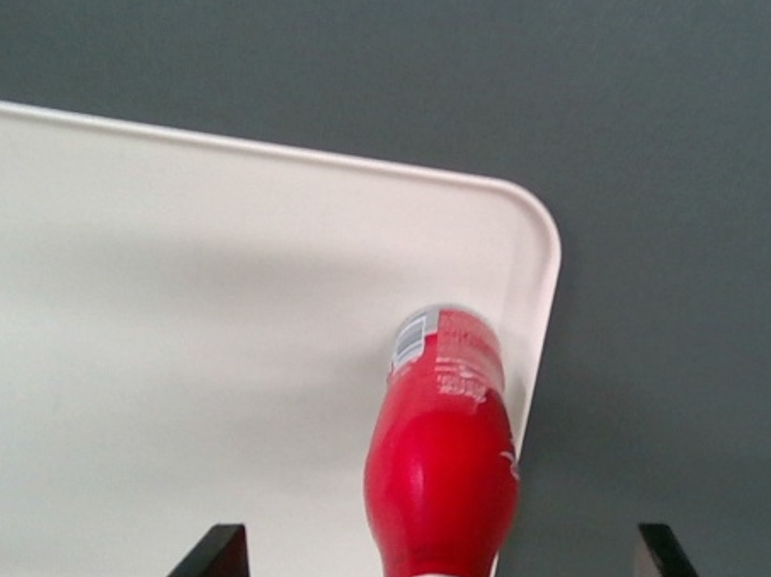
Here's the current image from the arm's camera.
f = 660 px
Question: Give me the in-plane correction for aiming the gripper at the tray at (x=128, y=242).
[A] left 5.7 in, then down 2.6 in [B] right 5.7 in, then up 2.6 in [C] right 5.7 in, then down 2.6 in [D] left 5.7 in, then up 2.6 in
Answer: D

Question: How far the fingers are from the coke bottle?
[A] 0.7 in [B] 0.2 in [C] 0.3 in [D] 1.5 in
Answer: D

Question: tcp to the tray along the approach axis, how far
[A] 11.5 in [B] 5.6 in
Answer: B

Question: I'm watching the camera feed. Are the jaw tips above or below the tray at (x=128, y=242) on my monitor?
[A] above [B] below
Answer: B

